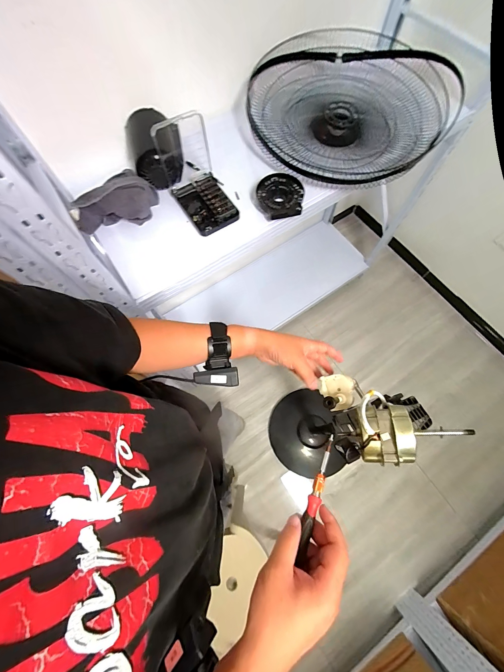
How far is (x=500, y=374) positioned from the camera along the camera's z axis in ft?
4.720

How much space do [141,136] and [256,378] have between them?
1098mm

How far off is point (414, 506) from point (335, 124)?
157.0cm

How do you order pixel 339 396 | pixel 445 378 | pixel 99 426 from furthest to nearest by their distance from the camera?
pixel 445 378
pixel 339 396
pixel 99 426

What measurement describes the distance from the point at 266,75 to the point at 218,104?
0.711 ft

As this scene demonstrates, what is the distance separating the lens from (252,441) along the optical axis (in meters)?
1.376

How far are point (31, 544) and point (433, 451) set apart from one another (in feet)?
5.544

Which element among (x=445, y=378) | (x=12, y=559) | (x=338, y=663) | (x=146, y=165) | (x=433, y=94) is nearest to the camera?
(x=12, y=559)

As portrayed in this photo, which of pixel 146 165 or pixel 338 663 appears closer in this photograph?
pixel 146 165

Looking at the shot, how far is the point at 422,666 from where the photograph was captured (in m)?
0.849

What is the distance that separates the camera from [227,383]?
1.421 feet

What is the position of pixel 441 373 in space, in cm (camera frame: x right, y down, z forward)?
(102.3, 20.2, 147.4)

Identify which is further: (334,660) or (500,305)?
(500,305)

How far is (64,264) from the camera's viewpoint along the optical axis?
42.5 centimetres

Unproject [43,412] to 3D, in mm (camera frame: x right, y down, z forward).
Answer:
(-152, 56, 200)

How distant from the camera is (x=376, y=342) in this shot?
153.5 cm

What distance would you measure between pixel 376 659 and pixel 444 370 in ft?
4.076

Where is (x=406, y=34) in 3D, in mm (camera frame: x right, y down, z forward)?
(540, -1055, 955)

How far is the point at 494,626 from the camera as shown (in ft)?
2.734

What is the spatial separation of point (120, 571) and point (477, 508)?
1597 millimetres

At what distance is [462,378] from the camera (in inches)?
57.24

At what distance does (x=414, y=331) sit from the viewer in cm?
158.6

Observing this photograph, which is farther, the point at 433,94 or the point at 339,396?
the point at 433,94
